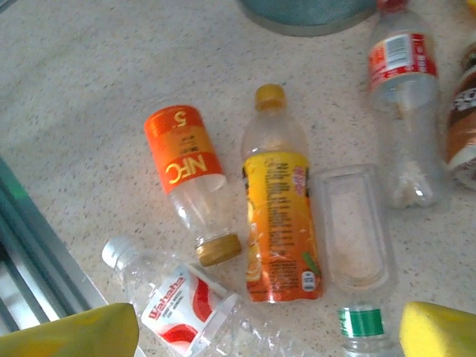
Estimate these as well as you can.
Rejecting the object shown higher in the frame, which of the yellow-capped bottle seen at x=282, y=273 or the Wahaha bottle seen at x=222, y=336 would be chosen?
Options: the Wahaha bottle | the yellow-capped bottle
the Wahaha bottle
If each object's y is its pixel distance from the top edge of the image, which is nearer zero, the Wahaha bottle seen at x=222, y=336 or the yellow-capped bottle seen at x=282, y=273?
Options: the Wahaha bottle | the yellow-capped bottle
the yellow-capped bottle
